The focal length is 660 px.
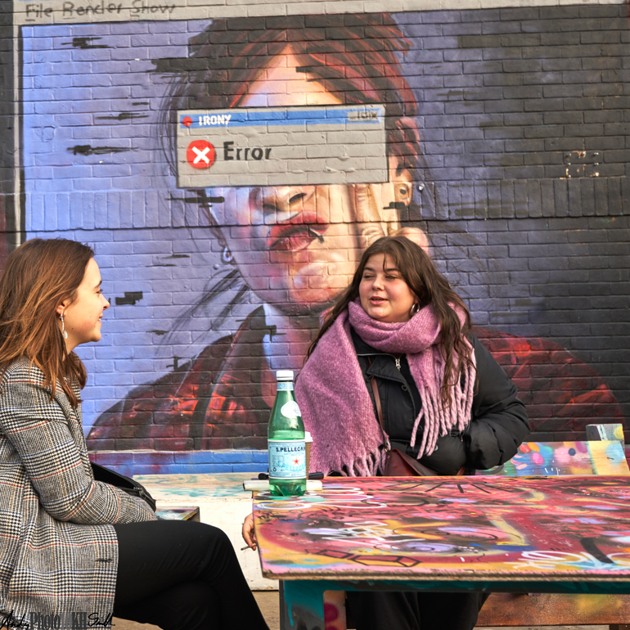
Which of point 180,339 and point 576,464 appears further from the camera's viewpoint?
point 180,339

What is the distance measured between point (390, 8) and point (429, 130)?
0.95 meters

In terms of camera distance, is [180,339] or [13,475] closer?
[13,475]

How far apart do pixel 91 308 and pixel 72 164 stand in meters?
3.21

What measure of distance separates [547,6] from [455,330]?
11.4 ft

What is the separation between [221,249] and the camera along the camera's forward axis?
4.85 meters

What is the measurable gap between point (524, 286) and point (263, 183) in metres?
2.05

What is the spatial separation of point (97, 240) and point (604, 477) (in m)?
3.86

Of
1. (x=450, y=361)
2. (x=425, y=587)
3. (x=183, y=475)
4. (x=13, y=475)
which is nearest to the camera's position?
(x=425, y=587)

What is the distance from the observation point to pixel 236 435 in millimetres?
4783

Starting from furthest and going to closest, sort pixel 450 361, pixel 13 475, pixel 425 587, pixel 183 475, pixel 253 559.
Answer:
1. pixel 183 475
2. pixel 253 559
3. pixel 450 361
4. pixel 13 475
5. pixel 425 587

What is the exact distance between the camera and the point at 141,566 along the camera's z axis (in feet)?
6.16

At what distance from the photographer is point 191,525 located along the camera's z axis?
203 cm

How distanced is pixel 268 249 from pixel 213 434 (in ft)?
4.63

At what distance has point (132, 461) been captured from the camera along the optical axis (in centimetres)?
478

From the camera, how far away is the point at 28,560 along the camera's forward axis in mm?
1731

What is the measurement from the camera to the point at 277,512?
167cm

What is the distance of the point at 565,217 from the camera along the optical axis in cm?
479

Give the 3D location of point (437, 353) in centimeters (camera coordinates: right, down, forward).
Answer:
(47, 15, 256)

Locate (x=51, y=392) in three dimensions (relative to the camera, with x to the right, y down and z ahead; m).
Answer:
(-0.74, 0.22, 1.84)

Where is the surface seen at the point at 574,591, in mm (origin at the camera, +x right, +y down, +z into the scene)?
(487, 519, 1238)

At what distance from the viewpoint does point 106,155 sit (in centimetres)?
489

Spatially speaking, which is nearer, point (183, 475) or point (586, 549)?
point (586, 549)
